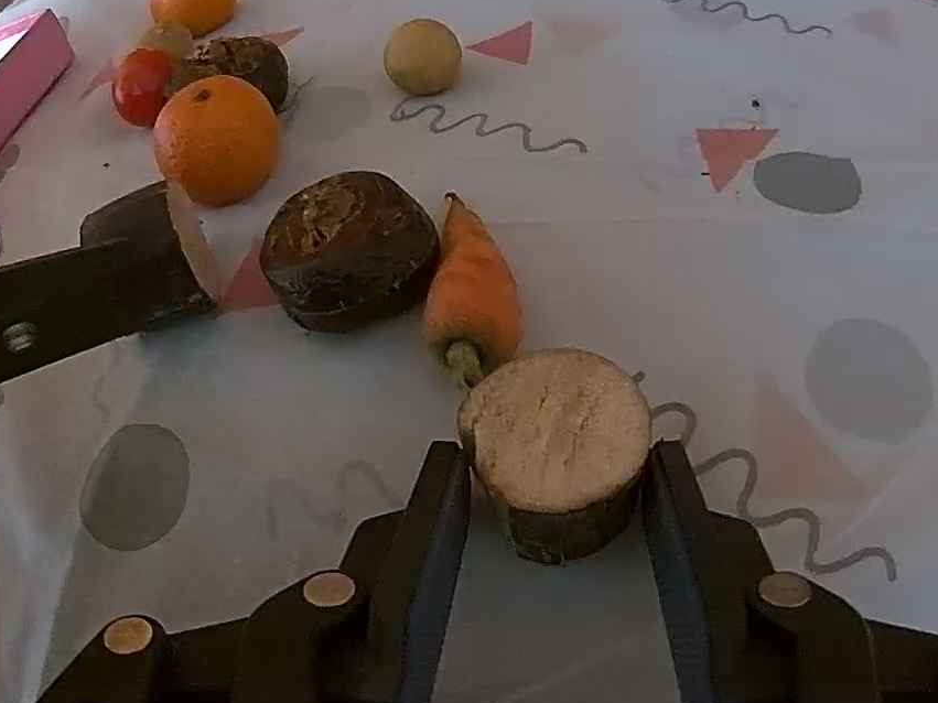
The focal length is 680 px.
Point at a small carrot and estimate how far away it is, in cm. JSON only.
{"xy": [473, 299], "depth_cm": 13.5}
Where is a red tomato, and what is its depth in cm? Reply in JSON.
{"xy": [142, 75], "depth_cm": 20.6}
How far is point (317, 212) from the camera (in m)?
0.15
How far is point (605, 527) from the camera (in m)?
0.11
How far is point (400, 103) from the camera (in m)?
0.21
